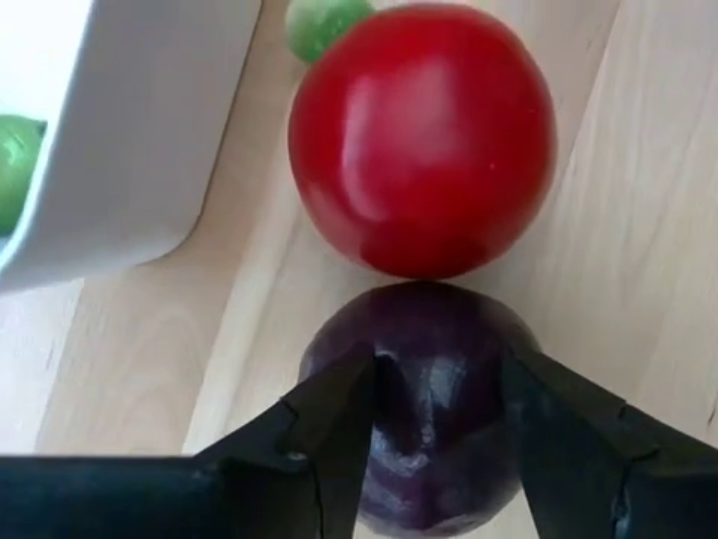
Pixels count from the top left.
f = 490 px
Q1. The surface at <8, 177> closer than 300 mm to the lens?
A1. yes

Q2. Could you work out the distance between the surface at <706, 48> and the surface at <446, 138>? No need to be exact.
A2. 121 mm

Q3. How far is the surface at <587, 68> from the surface at <620, 355>? No need to be exact.
A3. 97 mm

Q4. Need the farther of the surface at <587, 68> and the surface at <461, 208> from the camera.
A4. the surface at <587, 68>

Q5. Estimate the camera's range to the surface at <700, 415>. No need to be exact.
A5. 154 mm

Q6. Quick check: how far is the surface at <8, 177> from the surface at <461, 208>? No need to be exact.
A6. 124 mm

Q7. Is the surface at <446, 138> nearer to the camera than the surface at <620, 355>, or the other way round?
A7. the surface at <446, 138>

